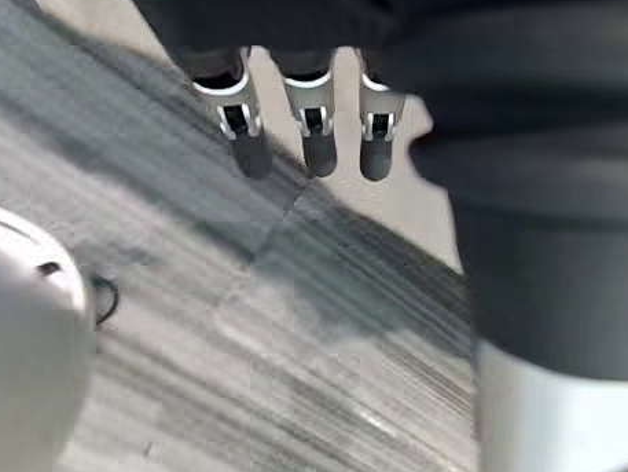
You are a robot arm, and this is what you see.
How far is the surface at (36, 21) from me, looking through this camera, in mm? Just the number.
544
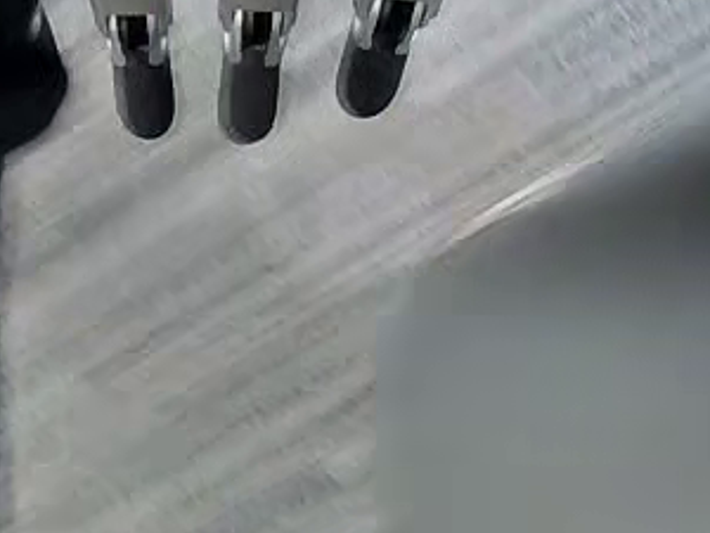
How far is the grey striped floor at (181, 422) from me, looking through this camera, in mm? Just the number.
588
